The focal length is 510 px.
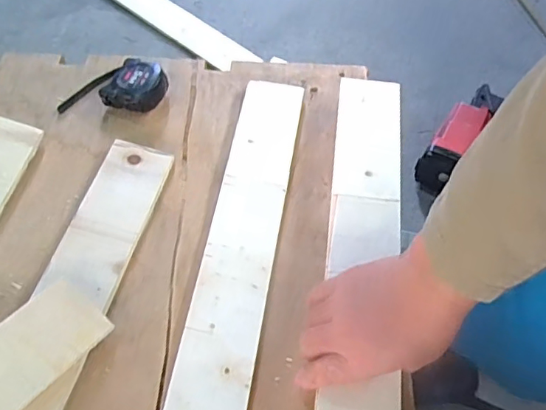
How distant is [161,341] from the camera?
0.489 m

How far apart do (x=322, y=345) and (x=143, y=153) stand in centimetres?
30.7

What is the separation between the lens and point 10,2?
1023 mm

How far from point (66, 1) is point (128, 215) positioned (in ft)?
2.260

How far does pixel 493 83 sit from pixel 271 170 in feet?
1.870

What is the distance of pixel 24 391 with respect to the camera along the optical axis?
1.428 ft

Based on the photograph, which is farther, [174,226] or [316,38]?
[316,38]

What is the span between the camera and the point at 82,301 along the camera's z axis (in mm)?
483

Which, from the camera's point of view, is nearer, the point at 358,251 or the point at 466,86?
the point at 358,251

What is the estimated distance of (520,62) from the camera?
38.13 inches

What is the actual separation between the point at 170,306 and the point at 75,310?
0.289ft

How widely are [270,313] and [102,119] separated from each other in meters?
0.322

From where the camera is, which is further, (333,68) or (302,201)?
(333,68)

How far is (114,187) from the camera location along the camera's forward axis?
1.849 feet

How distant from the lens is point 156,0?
1.019 m

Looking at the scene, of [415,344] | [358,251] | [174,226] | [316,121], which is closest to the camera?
[415,344]

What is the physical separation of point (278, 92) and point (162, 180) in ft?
0.602

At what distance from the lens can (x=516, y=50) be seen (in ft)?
3.222

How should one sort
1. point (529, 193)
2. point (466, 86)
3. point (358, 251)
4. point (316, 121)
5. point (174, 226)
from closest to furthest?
point (529, 193) → point (358, 251) → point (174, 226) → point (316, 121) → point (466, 86)

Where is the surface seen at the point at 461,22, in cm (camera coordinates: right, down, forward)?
(38.0, -36.8, 103.6)

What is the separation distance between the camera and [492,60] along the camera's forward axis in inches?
38.19

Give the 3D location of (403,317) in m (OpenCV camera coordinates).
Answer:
(0.100, 0.086, 0.394)

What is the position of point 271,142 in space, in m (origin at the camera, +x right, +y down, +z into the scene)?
(-0.001, -0.073, 0.601)
